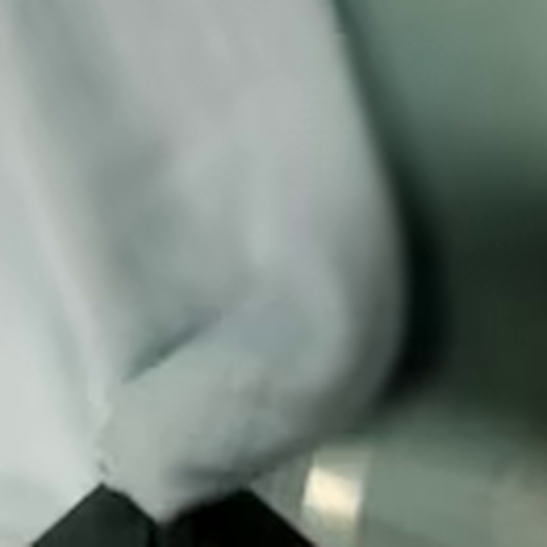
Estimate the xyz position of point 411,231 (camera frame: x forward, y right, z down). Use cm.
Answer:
(11.2, 1.6, -0.5)

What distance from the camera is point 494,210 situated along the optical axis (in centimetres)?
10.6

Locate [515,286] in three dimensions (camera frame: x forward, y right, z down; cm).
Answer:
(11.1, 2.7, 0.1)

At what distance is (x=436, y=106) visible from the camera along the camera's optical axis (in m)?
0.101

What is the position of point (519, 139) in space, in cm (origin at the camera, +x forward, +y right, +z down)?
(9.9, 2.4, -1.3)

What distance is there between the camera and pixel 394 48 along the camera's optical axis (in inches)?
3.89

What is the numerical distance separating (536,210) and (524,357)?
0.070ft

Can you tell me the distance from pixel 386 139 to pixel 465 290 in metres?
0.021

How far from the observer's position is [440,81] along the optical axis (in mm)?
99

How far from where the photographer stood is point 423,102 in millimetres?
101

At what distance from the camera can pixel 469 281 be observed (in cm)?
11.4

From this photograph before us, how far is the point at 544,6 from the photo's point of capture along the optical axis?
0.292 ft

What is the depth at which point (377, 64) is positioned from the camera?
101mm

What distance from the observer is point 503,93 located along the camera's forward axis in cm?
9.6

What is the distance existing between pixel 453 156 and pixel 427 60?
1.1 cm
